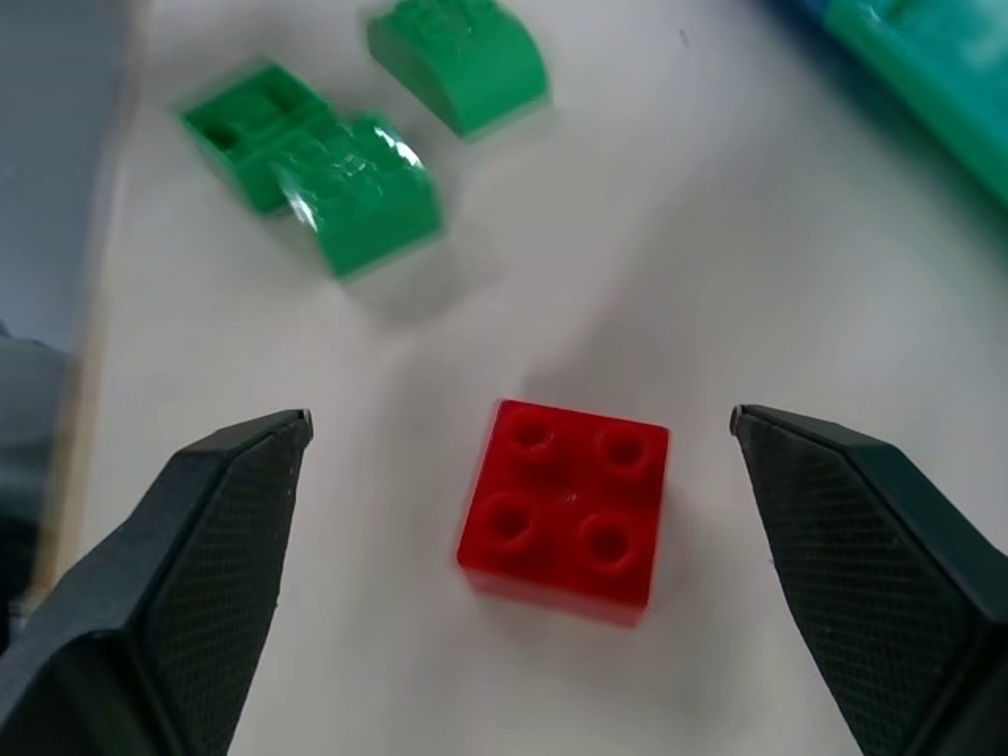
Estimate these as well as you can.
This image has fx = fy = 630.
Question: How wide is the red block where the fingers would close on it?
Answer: 3 cm.

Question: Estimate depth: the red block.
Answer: 10 cm.

